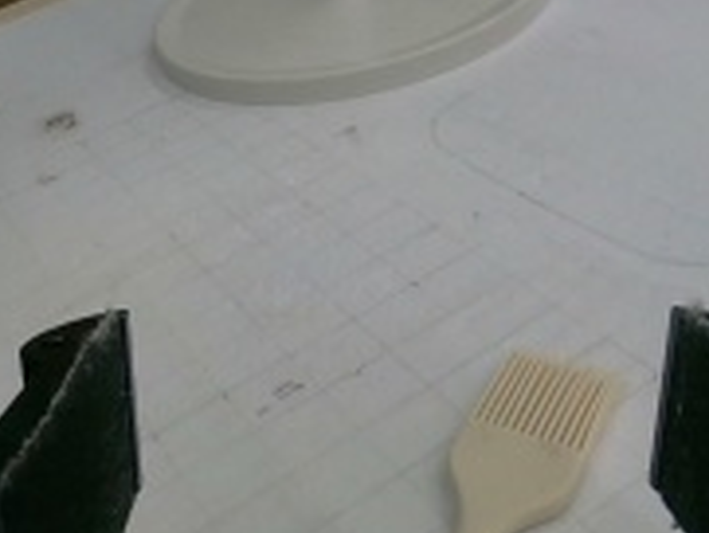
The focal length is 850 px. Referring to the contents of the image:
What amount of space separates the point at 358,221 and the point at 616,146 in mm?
97

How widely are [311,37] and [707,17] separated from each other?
174 mm

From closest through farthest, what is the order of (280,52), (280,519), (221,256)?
(280,519), (221,256), (280,52)

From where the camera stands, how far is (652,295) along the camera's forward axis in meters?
0.25

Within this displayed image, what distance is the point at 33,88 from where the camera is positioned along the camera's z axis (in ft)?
1.50

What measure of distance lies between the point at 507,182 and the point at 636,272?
66 mm

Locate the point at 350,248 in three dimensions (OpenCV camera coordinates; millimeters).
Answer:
(-2, -6, 295)

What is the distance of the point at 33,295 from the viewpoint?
30.7 centimetres

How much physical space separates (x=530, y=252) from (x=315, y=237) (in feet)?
0.25

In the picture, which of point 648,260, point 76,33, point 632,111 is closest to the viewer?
point 648,260

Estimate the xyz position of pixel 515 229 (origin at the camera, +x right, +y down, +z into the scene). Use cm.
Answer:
(5.3, -1.2, 28.8)

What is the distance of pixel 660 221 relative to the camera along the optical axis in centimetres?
27.8

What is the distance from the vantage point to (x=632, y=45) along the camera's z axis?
1.220 ft

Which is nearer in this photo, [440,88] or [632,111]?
[632,111]

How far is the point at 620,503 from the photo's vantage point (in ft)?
0.65

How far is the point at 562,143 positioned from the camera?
32.3cm

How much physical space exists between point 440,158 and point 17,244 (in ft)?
0.56

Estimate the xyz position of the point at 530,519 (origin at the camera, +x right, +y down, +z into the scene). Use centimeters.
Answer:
(4.0, 5.8, 19.4)

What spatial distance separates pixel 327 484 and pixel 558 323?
0.272ft

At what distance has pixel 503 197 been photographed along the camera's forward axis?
0.991ft

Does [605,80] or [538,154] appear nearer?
[538,154]

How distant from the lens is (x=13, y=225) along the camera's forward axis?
349 millimetres

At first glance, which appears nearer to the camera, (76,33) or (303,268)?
(303,268)
